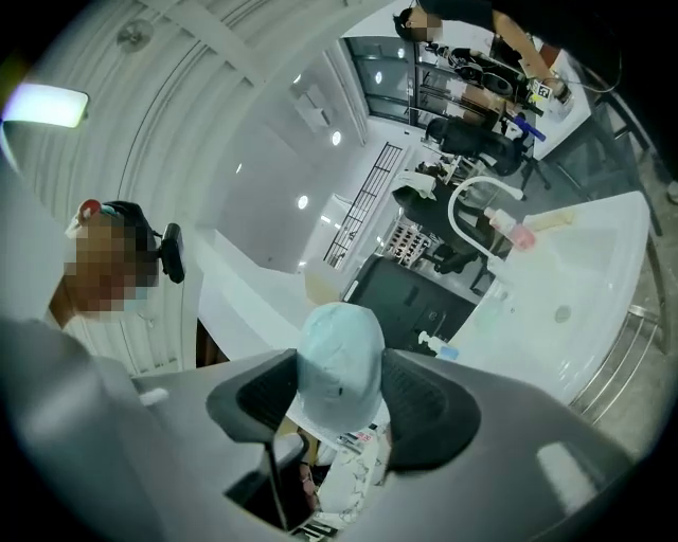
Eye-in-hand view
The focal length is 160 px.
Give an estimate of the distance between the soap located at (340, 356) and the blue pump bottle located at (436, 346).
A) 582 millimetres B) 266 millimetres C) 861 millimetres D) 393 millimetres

A

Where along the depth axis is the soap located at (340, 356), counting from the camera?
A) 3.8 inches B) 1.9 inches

A

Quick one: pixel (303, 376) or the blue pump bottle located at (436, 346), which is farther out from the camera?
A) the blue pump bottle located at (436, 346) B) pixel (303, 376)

A

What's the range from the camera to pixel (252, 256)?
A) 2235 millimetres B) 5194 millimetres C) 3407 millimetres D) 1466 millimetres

B

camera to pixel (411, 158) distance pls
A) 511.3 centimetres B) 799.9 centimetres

A

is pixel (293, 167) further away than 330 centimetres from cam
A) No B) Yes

B

